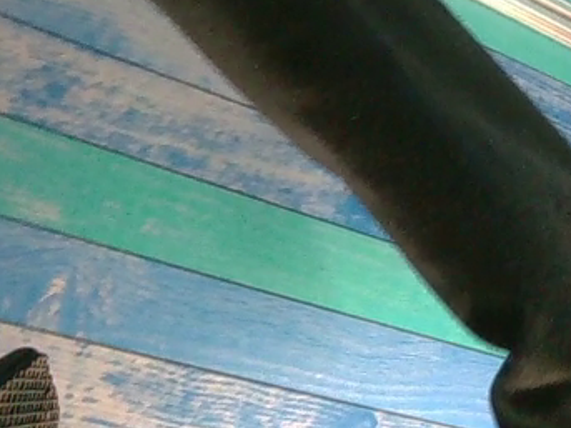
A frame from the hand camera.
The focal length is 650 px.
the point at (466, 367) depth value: 69 centimeters
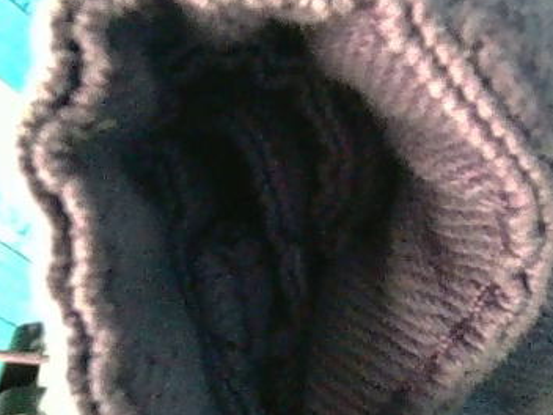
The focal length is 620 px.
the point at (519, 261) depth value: 7 centimeters
